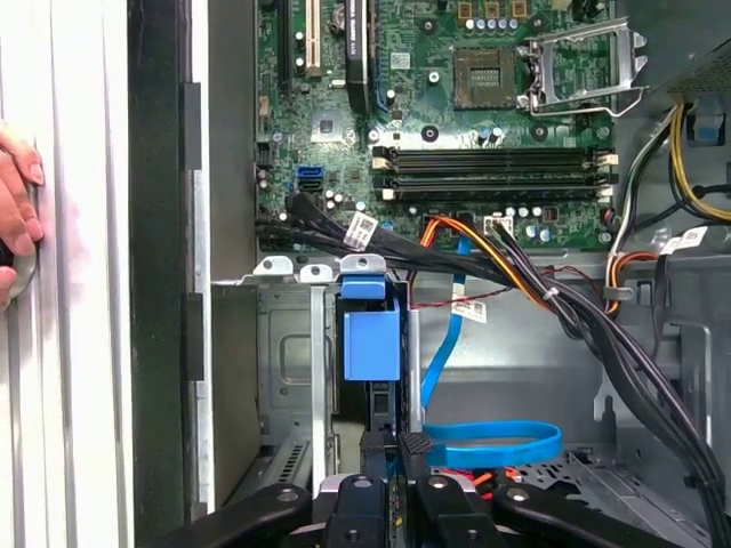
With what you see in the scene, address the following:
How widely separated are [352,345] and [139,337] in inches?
2.98

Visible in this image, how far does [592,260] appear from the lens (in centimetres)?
31.6

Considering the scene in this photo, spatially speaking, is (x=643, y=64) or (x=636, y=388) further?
(x=643, y=64)

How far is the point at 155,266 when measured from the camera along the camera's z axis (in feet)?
0.519

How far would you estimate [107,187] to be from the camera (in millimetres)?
340

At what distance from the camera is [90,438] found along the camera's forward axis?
339 millimetres

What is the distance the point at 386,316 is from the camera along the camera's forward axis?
0.567ft

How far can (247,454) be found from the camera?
28.2 cm

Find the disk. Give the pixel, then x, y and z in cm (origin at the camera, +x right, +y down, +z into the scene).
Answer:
(371,344), at (0.3, 2.5, 17.3)

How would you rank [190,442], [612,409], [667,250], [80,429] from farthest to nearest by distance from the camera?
[80,429] → [612,409] → [667,250] → [190,442]

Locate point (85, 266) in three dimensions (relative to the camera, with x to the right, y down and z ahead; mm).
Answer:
(-210, -9, 340)

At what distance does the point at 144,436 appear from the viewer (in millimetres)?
158

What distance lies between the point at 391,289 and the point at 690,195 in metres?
0.221

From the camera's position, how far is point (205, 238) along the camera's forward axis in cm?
16.5

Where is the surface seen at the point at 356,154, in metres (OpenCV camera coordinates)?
(-0.004, -0.086, 0.314)

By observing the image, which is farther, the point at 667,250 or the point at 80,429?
the point at 80,429

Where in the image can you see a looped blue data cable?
[491, 434]

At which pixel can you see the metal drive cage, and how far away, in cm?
(287,344), 32.7 cm

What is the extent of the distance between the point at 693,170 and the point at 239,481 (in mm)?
366

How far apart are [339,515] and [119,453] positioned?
31.3 centimetres
